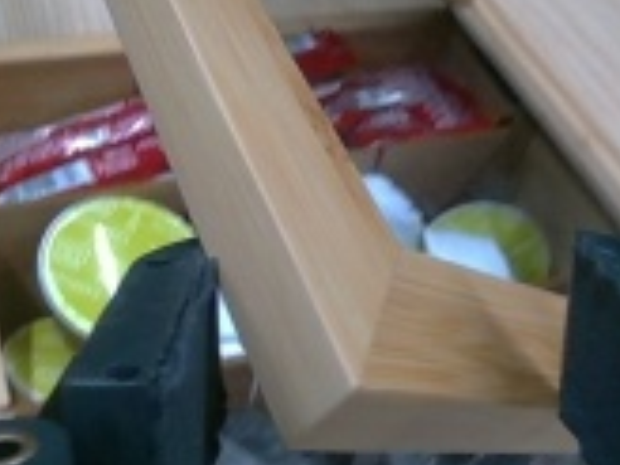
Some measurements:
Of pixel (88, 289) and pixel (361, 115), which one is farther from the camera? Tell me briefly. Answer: Looks like pixel (361, 115).
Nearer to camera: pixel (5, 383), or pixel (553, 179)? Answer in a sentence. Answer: It's pixel (5, 383).
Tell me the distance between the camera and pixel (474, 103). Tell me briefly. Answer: Around 34.7 centimetres.
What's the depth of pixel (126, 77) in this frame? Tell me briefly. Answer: About 31.6 centimetres.
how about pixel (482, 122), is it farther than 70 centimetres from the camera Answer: No
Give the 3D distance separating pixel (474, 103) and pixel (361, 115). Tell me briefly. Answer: 5.3 centimetres
